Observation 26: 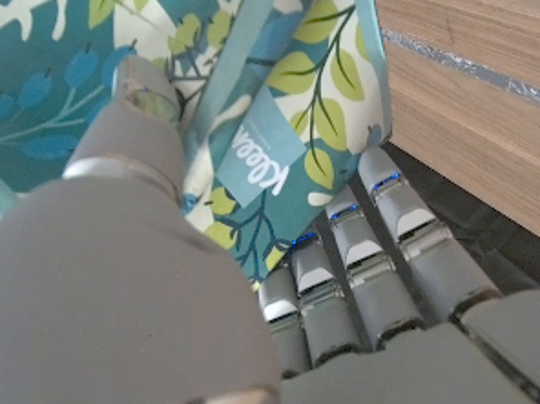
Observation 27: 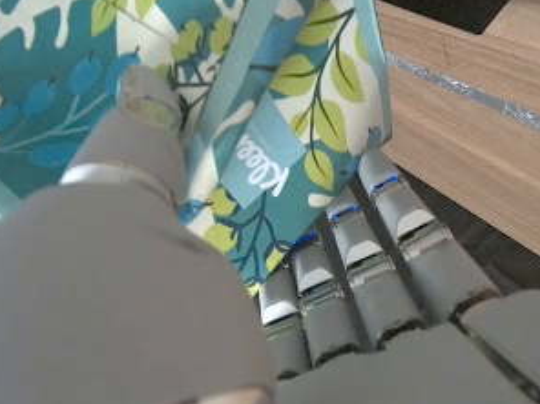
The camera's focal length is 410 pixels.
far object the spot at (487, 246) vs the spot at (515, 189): spot at (487, 246)
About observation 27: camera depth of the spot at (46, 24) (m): 0.129
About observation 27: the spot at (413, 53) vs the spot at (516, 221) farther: spot at (516, 221)
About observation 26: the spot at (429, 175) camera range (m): 0.646
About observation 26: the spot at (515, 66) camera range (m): 0.324
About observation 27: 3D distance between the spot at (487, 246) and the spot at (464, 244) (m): 0.034
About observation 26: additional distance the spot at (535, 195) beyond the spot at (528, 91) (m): 0.106
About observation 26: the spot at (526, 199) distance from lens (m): 0.461
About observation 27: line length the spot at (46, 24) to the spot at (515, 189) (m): 0.467
